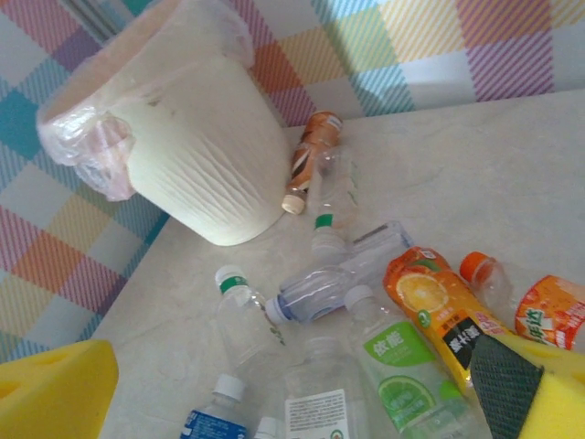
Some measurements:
Query: Would moving the gripper left take it toward the red cap at [472, 261]? Write 1 for yes and 0 for no.
Result: 0
Query: Which sideways direction is away from the orange juice bottle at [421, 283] for the gripper, left or right?
Result: left
